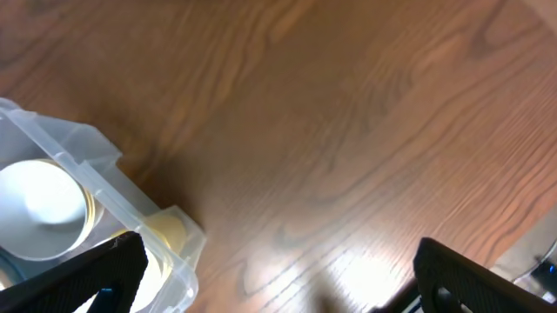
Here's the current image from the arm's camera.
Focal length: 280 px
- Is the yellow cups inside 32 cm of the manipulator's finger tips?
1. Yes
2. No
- 2. No
